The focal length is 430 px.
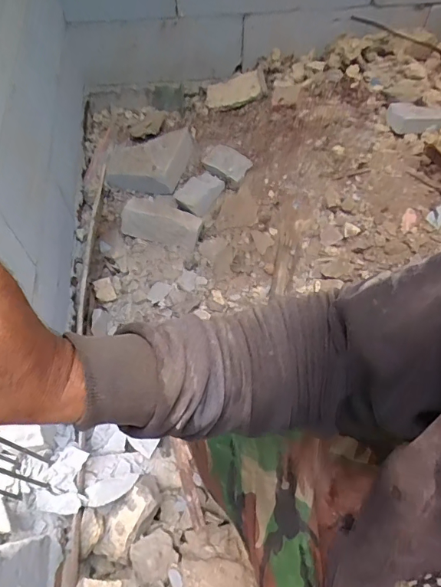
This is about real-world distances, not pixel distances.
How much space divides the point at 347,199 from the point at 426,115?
350mm

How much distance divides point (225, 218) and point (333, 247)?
28.3 centimetres

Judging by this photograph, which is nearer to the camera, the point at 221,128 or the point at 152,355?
the point at 152,355

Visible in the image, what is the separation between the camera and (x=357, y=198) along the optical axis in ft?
3.578

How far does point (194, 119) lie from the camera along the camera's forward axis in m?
1.398

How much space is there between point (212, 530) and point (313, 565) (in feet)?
1.255

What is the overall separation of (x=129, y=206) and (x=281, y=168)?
16.42 inches

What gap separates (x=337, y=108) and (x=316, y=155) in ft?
0.530

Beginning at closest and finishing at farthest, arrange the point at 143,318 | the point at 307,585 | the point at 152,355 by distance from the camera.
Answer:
1. the point at 152,355
2. the point at 307,585
3. the point at 143,318

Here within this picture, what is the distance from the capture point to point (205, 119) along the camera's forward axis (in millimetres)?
1380

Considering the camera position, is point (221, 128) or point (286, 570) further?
point (221, 128)

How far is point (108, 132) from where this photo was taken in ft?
4.836

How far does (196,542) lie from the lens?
0.771 metres

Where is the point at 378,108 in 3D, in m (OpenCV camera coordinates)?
(0.441, -0.517, 1.205)

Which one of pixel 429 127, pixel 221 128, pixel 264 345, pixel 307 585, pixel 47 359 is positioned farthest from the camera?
pixel 221 128

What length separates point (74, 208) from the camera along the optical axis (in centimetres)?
118.1

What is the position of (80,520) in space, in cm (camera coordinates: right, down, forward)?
(-25.3, 41.1, 77.2)

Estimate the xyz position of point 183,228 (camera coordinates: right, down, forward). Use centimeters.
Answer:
(-9.4, -16.6, 109.9)

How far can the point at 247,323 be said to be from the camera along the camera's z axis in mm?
329

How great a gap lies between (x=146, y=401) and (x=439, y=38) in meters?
1.651

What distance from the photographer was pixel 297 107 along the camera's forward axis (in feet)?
4.028

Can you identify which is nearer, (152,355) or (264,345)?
(152,355)

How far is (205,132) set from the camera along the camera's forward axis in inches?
51.67
